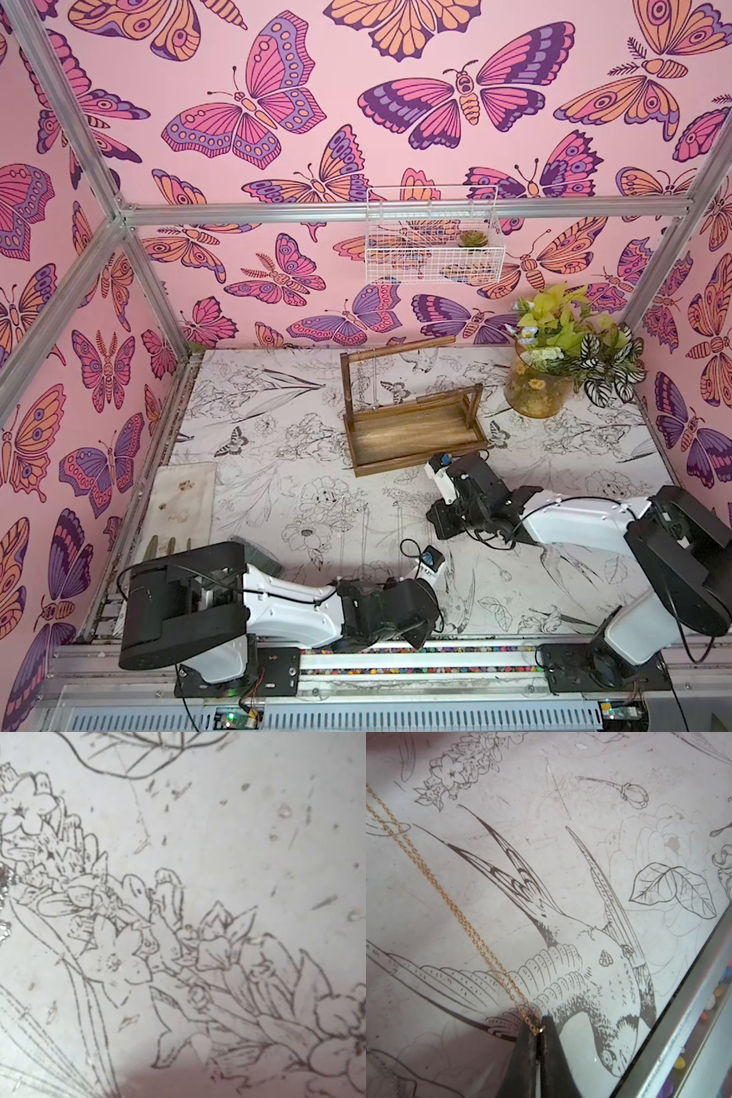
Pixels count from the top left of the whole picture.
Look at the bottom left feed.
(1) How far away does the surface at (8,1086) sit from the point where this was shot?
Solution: Roughly 11.3 centimetres
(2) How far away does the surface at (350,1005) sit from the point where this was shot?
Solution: Roughly 10.8 centimetres
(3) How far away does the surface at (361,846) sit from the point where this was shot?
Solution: Roughly 11.1 centimetres
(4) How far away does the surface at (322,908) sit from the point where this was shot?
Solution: Roughly 11.1 centimetres
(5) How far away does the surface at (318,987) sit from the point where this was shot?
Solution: Roughly 10.9 centimetres
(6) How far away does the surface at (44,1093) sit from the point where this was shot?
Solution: Roughly 11.2 centimetres
